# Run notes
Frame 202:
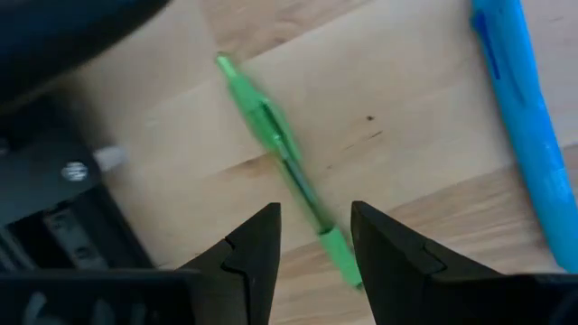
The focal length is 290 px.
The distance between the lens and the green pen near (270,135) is 14.4 cm.
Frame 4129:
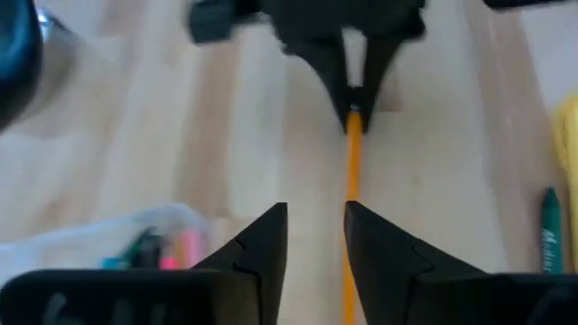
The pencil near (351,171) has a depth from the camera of 20.0 cm.
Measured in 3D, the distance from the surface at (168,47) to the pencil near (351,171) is 21.4 cm.
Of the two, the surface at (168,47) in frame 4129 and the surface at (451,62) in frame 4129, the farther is the surface at (168,47) in frame 4129.
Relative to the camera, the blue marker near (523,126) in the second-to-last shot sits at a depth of 11.8 cm.
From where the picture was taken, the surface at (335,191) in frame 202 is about 15.0 cm away.
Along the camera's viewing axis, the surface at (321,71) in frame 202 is 13.2 cm out.
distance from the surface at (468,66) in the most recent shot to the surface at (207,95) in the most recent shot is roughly 20.5 cm
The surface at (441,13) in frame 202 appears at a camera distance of 11.7 cm.
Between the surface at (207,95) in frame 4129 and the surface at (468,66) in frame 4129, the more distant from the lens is the surface at (207,95) in frame 4129.
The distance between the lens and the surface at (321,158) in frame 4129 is 20.9 cm.
